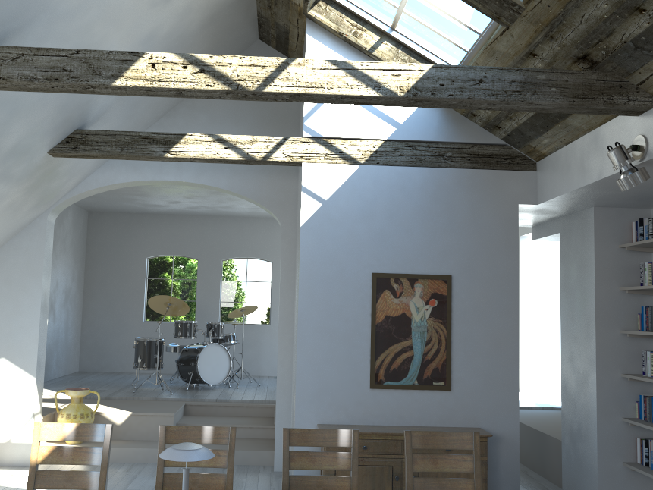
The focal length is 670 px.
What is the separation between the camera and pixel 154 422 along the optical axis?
25.7 ft

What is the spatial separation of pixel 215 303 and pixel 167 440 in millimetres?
8468

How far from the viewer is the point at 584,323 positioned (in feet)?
21.4

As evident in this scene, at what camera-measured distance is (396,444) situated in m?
5.73

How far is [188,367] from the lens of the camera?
32.9 feet

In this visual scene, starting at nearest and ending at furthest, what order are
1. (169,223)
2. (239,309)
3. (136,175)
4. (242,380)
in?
(136,175) < (239,309) < (242,380) < (169,223)

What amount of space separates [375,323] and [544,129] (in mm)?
2227

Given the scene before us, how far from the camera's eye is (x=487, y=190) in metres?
6.35

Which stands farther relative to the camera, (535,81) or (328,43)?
(328,43)

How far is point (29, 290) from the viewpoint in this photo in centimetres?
718

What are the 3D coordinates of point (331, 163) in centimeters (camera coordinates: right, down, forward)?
(4, -76, 630)

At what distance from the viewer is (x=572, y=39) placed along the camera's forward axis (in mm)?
4393

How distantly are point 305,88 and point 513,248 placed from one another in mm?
2943

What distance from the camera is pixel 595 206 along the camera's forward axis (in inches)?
252

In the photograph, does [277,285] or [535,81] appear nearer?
[535,81]

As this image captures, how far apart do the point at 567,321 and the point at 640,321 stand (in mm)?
810

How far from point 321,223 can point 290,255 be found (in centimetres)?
132

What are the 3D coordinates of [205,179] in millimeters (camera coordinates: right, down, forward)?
(-1343, -730, 7443)

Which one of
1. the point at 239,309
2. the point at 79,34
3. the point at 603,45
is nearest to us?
the point at 603,45

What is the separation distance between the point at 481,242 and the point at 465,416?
1.60 meters

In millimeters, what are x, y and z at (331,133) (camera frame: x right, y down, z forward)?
(48, -1039, 6294)

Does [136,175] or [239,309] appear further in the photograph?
[239,309]

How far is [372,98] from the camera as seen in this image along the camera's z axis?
4381 mm
